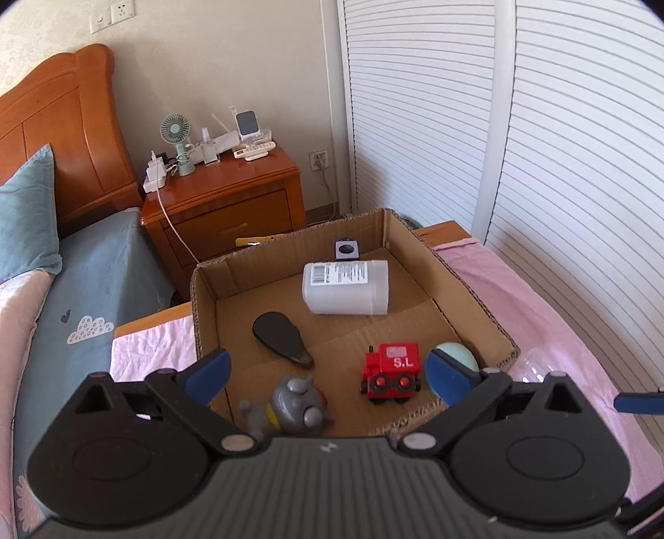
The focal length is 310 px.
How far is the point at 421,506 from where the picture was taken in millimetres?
41

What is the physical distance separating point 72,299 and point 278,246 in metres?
0.589

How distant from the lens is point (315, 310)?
329 millimetres

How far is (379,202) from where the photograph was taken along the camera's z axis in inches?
46.94

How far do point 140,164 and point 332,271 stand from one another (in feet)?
3.375

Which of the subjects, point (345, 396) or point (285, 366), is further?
point (285, 366)

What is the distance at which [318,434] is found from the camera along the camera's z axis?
23.3 centimetres

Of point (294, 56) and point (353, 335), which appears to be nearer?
point (353, 335)

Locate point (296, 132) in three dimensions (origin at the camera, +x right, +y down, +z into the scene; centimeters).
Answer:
(-12.7, -59.9, 116.2)

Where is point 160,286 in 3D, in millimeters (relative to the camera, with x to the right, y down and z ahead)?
(-482, 22, 799)

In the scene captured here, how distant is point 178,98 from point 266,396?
1.079m

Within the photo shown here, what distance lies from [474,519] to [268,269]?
14.05 inches

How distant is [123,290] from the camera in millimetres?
576

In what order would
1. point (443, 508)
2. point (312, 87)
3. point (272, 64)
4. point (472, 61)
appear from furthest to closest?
point (312, 87)
point (272, 64)
point (472, 61)
point (443, 508)

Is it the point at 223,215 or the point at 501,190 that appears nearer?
the point at 501,190

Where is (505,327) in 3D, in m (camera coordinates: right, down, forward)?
(0.208, 0.057, 0.317)

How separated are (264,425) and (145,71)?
1154 mm

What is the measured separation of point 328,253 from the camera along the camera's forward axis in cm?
39.4

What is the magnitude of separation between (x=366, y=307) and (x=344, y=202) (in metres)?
1.206

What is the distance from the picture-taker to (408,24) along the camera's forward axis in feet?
1.926

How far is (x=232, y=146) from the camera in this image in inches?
37.55

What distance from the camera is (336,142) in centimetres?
124.0

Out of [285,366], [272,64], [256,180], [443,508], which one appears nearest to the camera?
[443,508]
